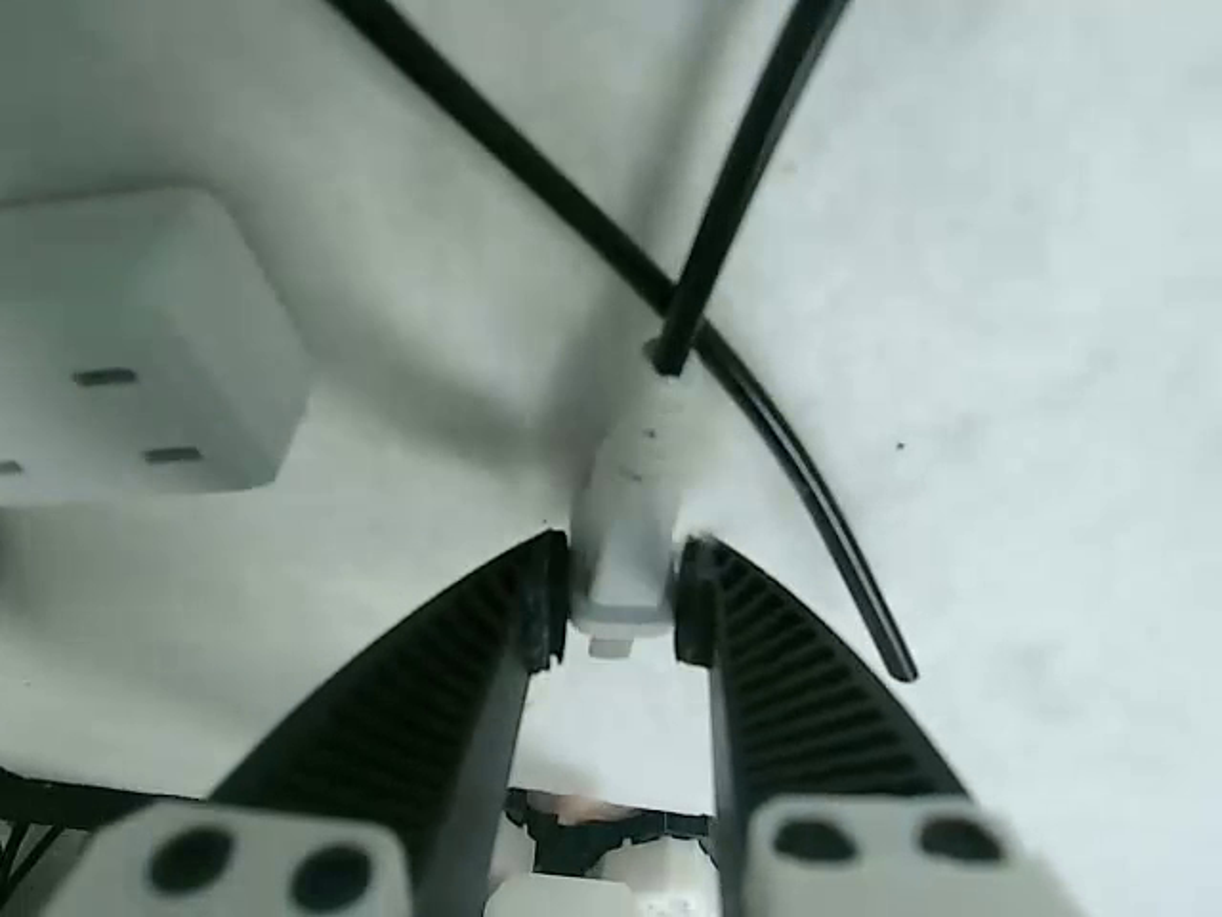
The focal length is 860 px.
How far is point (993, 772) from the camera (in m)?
0.195
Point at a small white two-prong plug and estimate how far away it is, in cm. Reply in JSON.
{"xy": [627, 518], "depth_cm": 11.5}
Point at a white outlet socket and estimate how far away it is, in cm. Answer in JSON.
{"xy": [134, 342], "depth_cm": 8.1}
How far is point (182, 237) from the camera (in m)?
0.085
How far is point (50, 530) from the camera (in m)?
0.140
